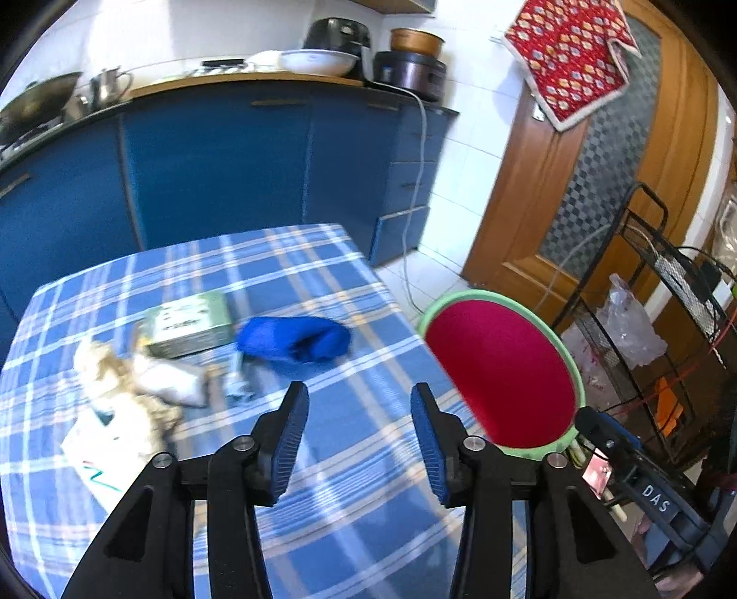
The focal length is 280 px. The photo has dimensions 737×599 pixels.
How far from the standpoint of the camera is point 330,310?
29.4cm

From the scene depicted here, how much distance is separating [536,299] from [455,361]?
0.923 metres

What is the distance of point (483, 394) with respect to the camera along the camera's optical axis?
0.481 metres

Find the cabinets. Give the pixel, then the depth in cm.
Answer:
(221, 171), 52.6 cm

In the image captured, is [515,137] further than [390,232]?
No

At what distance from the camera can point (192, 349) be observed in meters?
0.223

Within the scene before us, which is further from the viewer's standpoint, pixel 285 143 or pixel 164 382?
pixel 285 143

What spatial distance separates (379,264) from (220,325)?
1146 millimetres

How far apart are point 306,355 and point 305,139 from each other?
0.654 meters

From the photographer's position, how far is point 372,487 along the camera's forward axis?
17.2cm

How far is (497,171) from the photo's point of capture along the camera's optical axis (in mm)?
1012

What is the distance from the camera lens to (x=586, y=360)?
46.6 centimetres

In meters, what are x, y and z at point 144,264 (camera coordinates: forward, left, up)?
(0.310, 0.306, 0.071)

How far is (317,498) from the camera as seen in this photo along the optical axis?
0.162 meters

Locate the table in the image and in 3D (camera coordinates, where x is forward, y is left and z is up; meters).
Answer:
(323, 286), at (0.320, 0.045, 0.032)

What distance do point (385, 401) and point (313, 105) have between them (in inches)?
28.21

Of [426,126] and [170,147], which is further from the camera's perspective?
[426,126]

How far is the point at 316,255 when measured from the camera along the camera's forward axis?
14.40 inches

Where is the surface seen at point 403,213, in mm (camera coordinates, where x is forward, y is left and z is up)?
(1201, -182, 452)
